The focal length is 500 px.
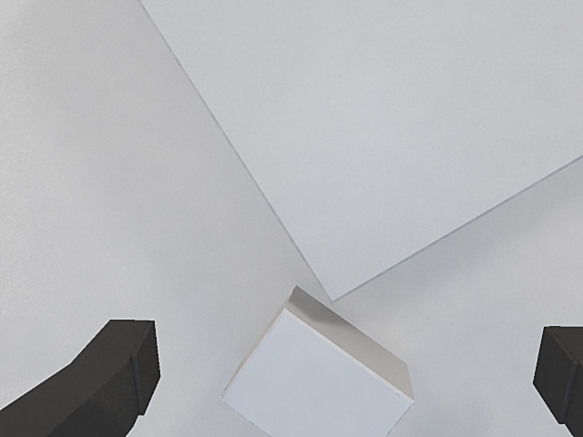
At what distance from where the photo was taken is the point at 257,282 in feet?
0.48

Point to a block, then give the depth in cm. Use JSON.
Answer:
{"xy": [319, 377], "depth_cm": 12.1}

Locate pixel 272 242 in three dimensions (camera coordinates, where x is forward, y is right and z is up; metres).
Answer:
(0.143, -0.005, -0.007)

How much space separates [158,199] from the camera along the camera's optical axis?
0.479 ft

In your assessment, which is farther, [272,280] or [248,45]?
[272,280]

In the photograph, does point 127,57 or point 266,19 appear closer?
point 266,19

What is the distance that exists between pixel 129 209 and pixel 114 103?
0.102 feet

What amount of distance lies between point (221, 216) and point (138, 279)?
0.108 feet

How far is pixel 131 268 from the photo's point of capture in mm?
150

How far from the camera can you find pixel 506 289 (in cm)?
13.6

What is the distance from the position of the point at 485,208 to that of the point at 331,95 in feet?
0.14

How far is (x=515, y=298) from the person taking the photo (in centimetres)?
13.6

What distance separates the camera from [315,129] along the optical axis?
0.12 meters

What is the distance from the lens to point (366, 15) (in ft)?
0.36

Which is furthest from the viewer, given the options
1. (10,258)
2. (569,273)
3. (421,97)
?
(10,258)

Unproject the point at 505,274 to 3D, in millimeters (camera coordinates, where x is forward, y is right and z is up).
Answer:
(135, 58, -15)

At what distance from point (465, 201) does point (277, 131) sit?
0.151 feet

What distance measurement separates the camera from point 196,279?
14.7cm
